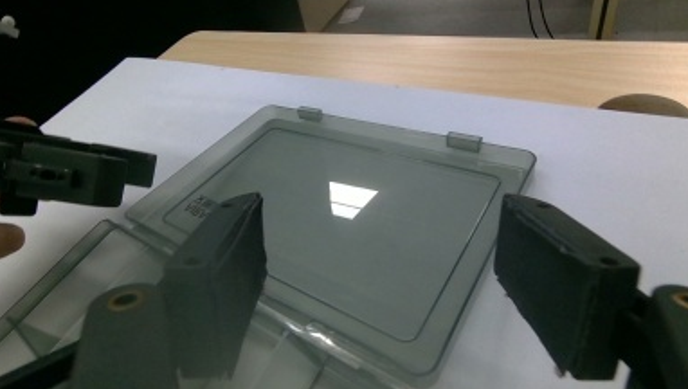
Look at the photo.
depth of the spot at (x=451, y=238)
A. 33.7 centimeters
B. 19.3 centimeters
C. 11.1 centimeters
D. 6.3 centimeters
B
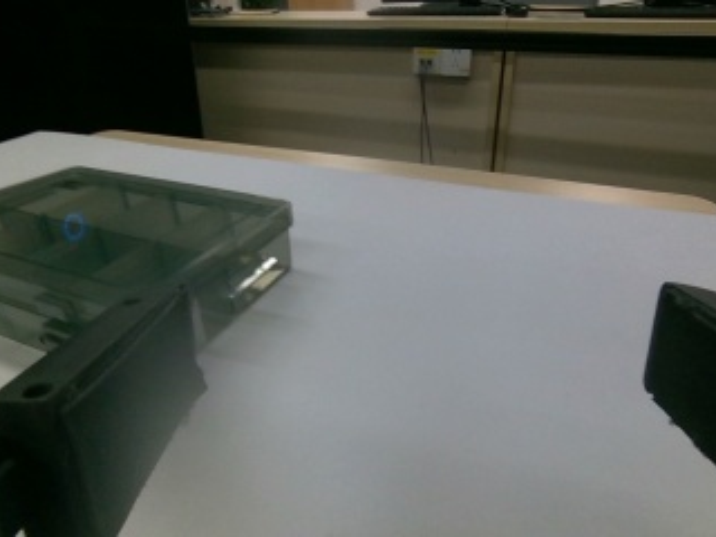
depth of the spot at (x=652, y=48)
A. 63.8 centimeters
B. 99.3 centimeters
B
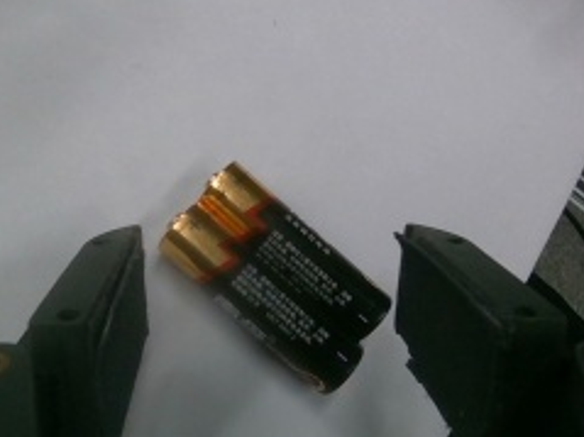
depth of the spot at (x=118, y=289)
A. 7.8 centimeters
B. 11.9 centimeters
A
